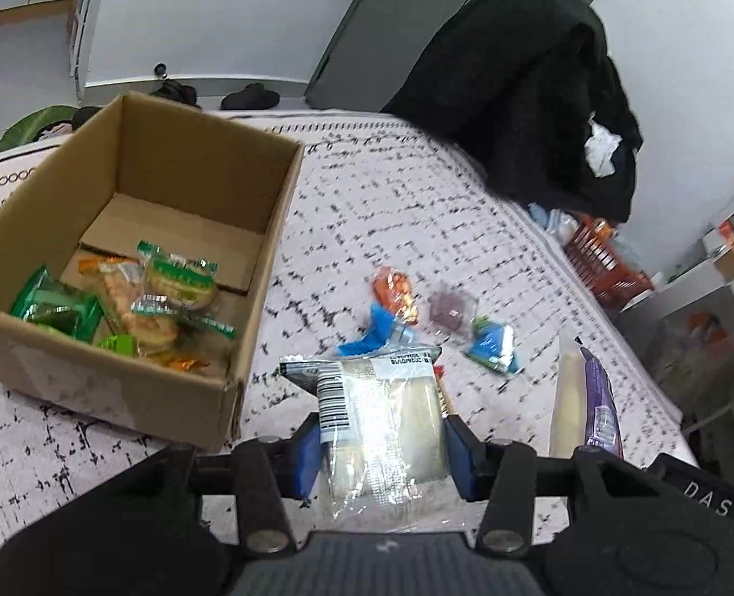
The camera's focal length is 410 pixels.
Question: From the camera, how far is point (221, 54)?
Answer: 111.5cm

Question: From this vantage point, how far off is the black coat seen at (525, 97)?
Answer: 47.9cm

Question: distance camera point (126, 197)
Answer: 27.9cm

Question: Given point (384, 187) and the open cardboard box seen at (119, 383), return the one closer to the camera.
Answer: the open cardboard box seen at (119, 383)

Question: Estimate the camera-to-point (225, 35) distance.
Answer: 105.9cm

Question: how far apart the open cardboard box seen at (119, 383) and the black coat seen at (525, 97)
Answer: 56.2cm

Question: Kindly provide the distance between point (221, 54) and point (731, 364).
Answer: 165.9cm

